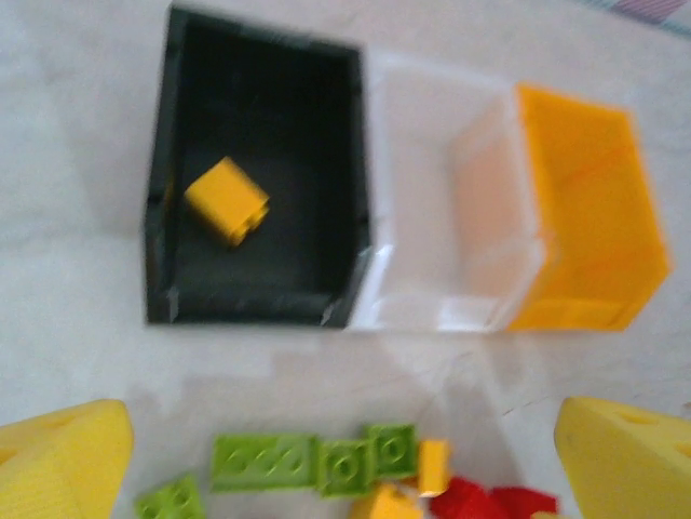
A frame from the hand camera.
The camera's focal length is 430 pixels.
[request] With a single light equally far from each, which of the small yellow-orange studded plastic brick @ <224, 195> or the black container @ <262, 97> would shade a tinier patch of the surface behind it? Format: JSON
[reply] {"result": "the small yellow-orange studded plastic brick"}
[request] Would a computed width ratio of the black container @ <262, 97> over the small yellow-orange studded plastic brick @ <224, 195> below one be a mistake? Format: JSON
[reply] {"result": "yes"}
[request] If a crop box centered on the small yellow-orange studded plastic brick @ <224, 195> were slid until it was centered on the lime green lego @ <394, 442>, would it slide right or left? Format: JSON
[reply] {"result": "right"}
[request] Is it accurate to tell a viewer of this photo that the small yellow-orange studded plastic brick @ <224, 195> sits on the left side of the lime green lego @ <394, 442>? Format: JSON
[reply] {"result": "yes"}
